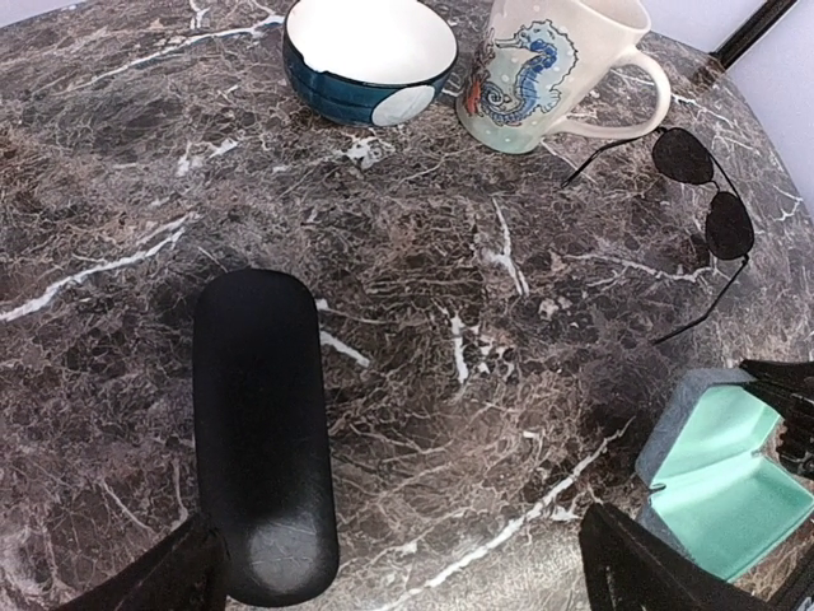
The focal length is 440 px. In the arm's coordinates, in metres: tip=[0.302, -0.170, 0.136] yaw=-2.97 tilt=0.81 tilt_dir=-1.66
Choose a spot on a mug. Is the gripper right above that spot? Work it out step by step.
Mug: at (547, 51)
Where the gripper would land: (341, 499)
Offset right in the image ≈ 0.095 m
Offset up in the image ≈ 0.228 m
Image right, in the arm's axes = (cos(yaw), sin(yaw)) = (cos(-2.97), sin(-2.97)) = (-0.985, -0.171)
Image up, in the arm's axes = (-sin(yaw), cos(yaw)) = (0.171, -0.985)
Move = offset right × image right + offset up × image up = 0.095 × (-0.985, -0.171) + 0.228 × (0.171, -0.985) = (-0.055, -0.241) m
Target = tip + move = (0.302, -0.170) + (-0.055, -0.241) = (0.247, -0.411) m
Distance to move = √((-0.055)² + (-0.241)²) = 0.247 m
Lined up (within 0.02 m)? 0.247 ≥ 0.02, so no
